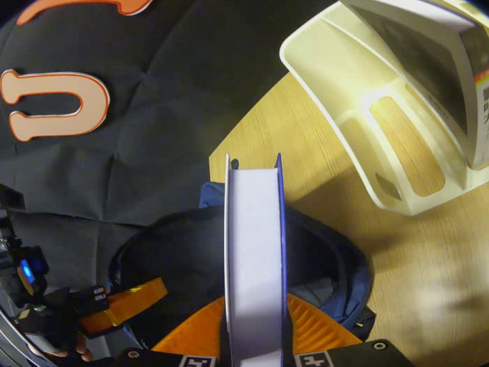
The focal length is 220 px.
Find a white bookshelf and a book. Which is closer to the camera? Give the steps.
White bookshelf: at (357, 78), depth ≈ 25.6 cm
Book: at (254, 272), depth ≈ 11.4 cm
Compare the depths: 11.4 < 25.6
Answer: book
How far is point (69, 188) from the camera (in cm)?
60.4
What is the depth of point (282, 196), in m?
0.125
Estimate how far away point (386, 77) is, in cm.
24.3
